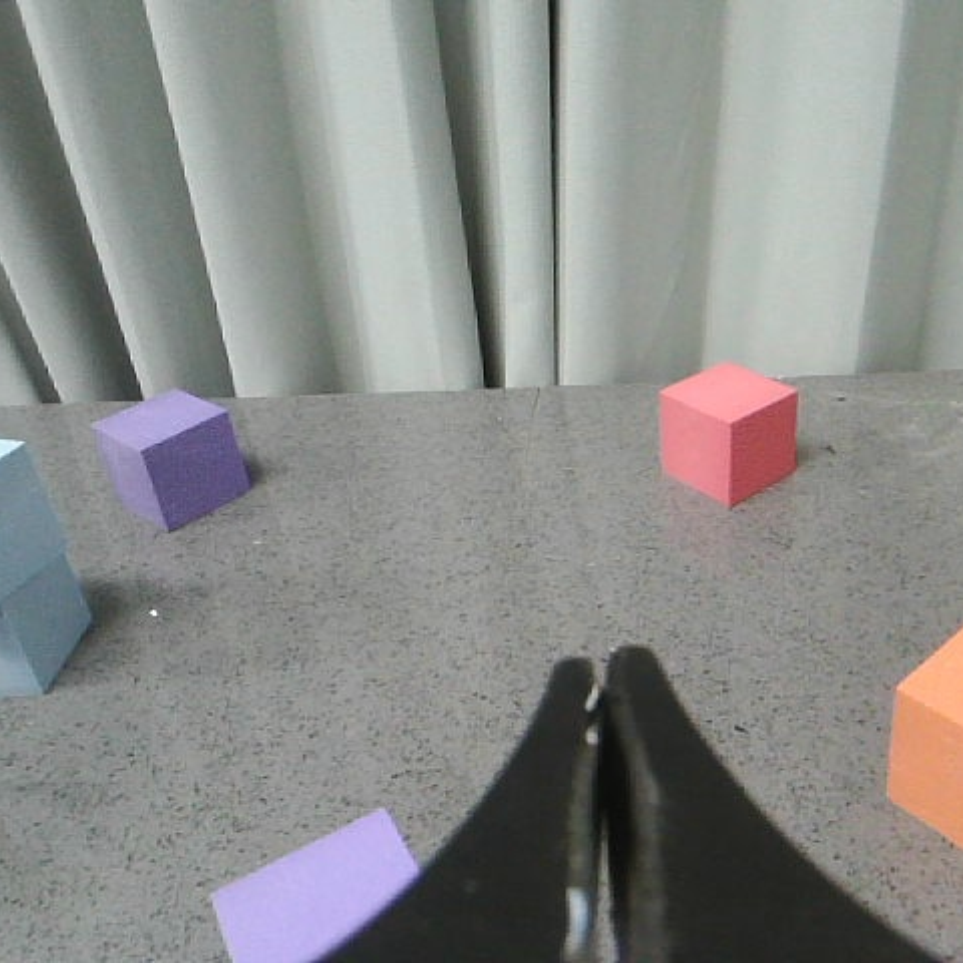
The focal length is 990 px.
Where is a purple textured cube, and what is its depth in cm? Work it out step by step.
Position in the image: (169, 450)
Opposite edges: (149, 399), (200, 517)
Apparent span = √((200 − 149)² + (517 − 399)²) = 129 px
Actual span ≈ 8.3 cm
Depth = focal length × actual span / apparent span = 990 × 8.3 / 129 = 63.7 cm
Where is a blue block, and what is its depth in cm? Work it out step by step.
Position in the image: (13, 536)
Opposite edges: (14, 442), (14, 590)
Apparent span = 590 − 442 = 148 px
Actual span ≈ 7.1 cm
Depth = focal length × actual span / apparent span = 990 × 7.1 / 148 = 47.5 cm
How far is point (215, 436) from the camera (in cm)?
62.5
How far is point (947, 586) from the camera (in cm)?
53.0
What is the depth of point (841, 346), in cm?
75.4
